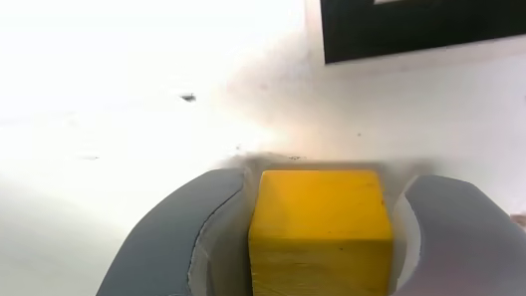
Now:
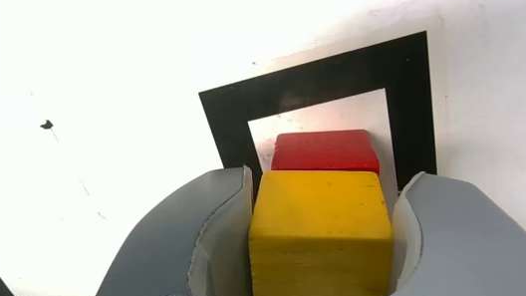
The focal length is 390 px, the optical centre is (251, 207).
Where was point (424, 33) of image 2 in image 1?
out of view
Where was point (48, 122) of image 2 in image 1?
out of view
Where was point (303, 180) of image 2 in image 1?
moved
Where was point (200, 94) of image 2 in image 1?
out of view
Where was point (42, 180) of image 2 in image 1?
out of view
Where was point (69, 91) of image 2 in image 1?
out of view
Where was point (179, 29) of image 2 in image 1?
out of view
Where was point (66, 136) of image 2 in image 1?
out of view
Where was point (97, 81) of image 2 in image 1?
out of view
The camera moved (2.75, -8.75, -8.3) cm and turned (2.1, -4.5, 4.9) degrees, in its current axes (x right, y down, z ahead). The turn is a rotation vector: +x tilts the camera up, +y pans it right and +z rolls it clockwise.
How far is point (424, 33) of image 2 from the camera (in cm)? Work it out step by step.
In image 1: out of view, so can't triangulate
Estimated depth: about 15.3 cm
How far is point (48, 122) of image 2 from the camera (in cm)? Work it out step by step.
In image 1: out of view, so can't triangulate
Estimated depth: about 19.1 cm
